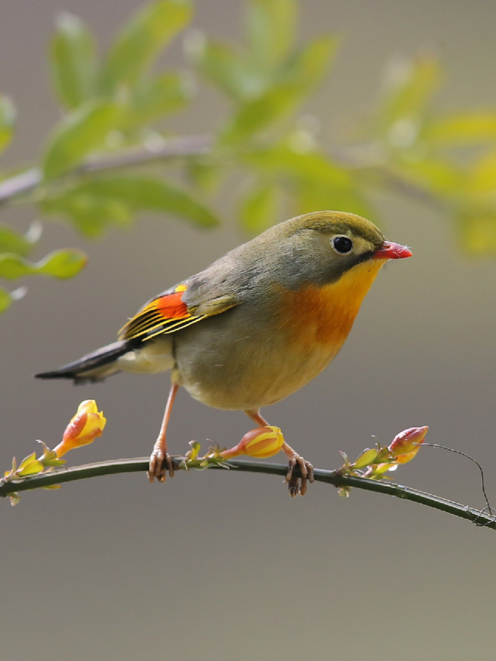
Distance (the bird near column 250, row 322, the blurred leaf near column 148, row 197) (centimetres) = 6.1
the surface at column 258, row 1 → the surface at column 351, row 229 length (centimetres) = 17.9
distance camera to the blurred leaf near column 148, row 197 (centimetres) = 41.6
